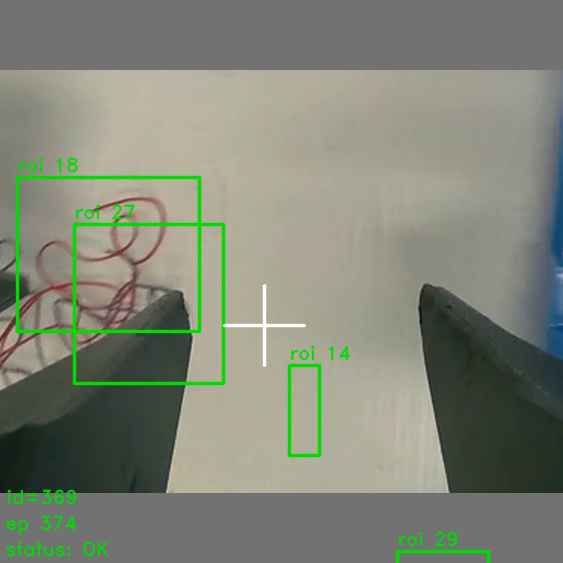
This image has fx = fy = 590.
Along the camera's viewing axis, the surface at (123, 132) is 366 millimetres out.
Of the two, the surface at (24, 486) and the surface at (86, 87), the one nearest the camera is the surface at (24, 486).
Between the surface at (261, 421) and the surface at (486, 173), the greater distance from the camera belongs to the surface at (261, 421).
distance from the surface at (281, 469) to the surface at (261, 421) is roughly 30 millimetres
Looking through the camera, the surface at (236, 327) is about 354 millimetres away.
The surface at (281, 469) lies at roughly 354 millimetres from the camera.
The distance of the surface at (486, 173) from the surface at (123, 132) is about 220 millimetres.
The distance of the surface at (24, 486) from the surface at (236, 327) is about 287 millimetres.
